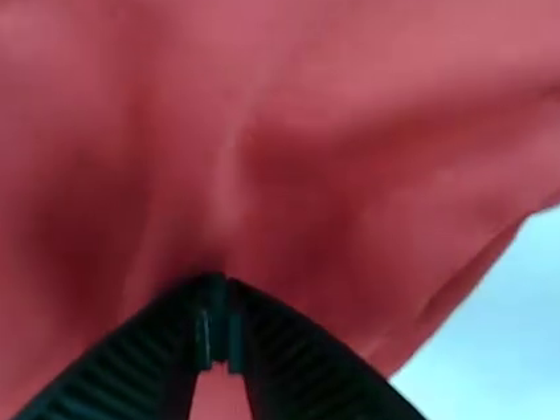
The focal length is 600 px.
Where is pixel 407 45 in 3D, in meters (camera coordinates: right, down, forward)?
(0.024, -0.031, 0.113)

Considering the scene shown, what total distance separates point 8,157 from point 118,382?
1.99 inches

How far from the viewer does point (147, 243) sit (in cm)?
13.0

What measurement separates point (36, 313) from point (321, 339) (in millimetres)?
69

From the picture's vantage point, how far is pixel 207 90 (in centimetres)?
11.4

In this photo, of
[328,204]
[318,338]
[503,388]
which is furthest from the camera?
[503,388]

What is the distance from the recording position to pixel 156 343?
107 millimetres

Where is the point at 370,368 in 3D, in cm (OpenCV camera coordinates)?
(1.5, 2.6, 10.0)

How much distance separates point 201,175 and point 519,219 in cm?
7.0

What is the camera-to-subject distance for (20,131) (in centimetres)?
11.4

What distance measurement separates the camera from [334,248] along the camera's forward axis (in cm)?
13.6

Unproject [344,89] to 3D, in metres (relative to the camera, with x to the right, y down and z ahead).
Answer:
(0.013, -0.023, 0.116)

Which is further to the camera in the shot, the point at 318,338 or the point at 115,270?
the point at 115,270

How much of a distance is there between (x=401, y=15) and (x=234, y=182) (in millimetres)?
46

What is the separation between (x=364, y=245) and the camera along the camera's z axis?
13.6cm

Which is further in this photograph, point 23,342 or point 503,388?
point 503,388

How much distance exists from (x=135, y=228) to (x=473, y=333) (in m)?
0.089

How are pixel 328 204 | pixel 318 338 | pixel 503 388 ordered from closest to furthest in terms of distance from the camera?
pixel 318 338 → pixel 328 204 → pixel 503 388

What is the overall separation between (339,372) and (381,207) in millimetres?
45

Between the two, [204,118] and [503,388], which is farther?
[503,388]

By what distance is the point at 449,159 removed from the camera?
0.128 m

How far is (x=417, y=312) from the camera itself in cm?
14.4

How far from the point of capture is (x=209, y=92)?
4.49 inches
